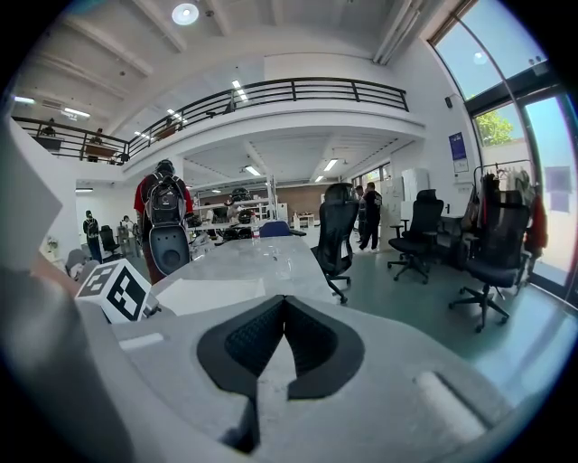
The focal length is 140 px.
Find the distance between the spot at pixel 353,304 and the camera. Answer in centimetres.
121.0 cm
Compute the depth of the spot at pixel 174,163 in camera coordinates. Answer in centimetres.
223.7 cm
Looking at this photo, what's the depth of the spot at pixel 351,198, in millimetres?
1098 mm
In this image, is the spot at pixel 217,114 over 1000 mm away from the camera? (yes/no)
yes
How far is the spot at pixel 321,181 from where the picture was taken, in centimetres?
451.0 cm
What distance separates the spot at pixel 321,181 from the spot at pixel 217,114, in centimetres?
361.9 cm
